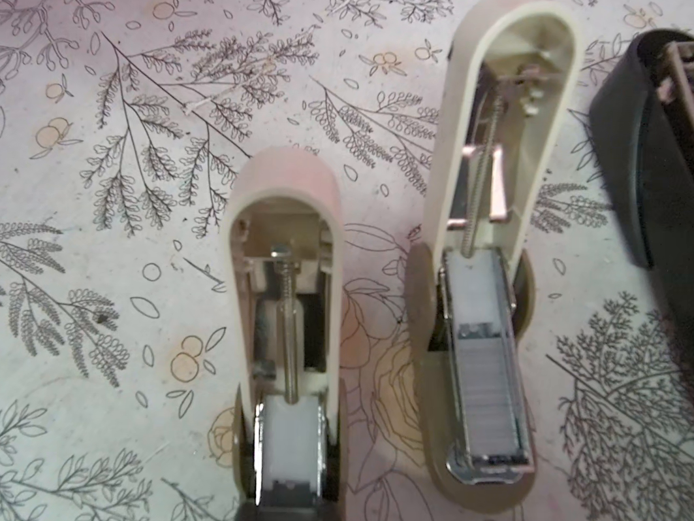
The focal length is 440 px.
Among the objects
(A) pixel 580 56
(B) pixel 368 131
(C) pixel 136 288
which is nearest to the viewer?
(A) pixel 580 56

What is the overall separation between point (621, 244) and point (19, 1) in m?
0.251

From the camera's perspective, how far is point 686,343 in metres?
0.133

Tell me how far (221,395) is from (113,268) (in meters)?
0.055

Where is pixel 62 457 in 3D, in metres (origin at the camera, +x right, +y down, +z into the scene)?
(-0.082, 0.053, 0.115)

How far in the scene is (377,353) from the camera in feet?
0.439

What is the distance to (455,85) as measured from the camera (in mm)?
99

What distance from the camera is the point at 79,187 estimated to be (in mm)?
147

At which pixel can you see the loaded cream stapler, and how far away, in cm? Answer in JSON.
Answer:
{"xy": [488, 278], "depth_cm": 12.3}

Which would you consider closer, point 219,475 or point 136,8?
point 219,475

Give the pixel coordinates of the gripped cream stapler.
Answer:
(285, 252)

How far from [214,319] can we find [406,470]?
0.069 meters

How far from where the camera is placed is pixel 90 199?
0.477 ft

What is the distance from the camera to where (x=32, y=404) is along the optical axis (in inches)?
4.68

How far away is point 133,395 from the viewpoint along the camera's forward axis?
123mm

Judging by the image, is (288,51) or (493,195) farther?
(288,51)

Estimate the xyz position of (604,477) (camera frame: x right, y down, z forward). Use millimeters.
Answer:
(68, 55, 126)

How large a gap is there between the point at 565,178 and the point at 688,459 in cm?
8.5

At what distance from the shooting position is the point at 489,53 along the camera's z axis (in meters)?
0.095
